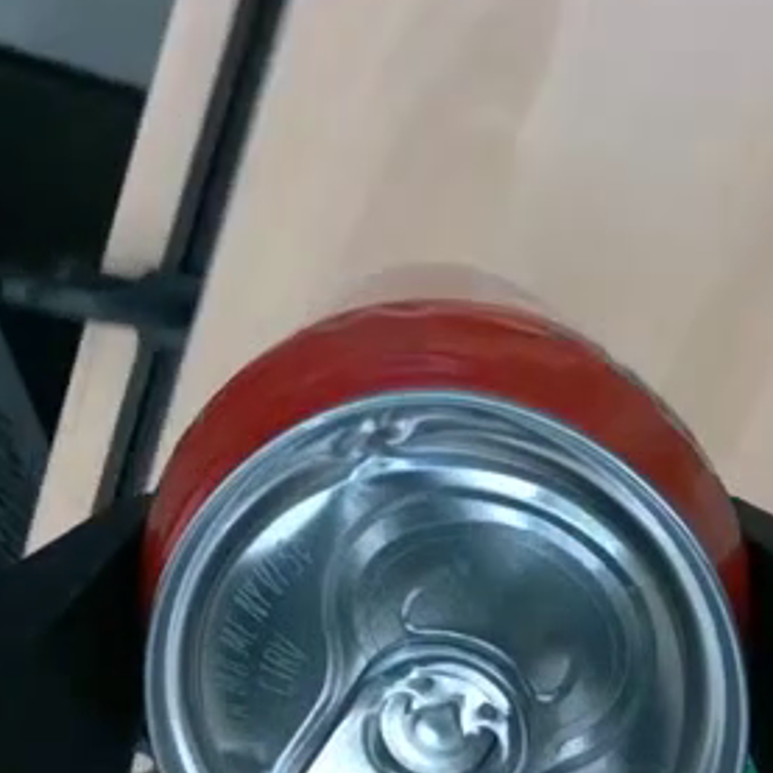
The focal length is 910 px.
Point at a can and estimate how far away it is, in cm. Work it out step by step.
Location: (445, 567)
Edges: (149, 587), (743, 587)
Size in the image = 743 − 149 = 594 px
Actual size ≈ 5.5 cm
Depth = focal length × actual size ÷ size in the image = 910 × 5.5 ÷ 594 = 8.4 cm
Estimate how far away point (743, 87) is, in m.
0.225
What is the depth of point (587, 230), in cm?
23.7
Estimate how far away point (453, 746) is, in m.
0.082
